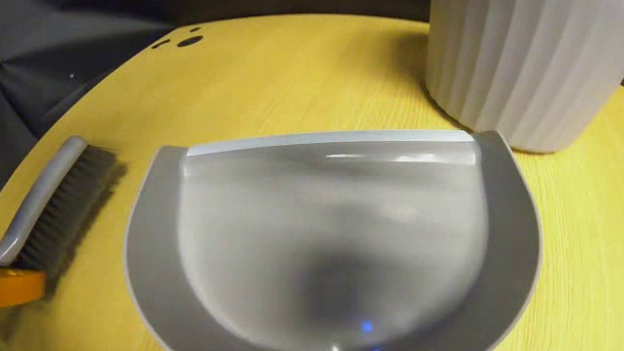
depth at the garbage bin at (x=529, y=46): 5.9 in
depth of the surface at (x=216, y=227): 7.1 in
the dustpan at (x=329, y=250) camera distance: 6.5 in
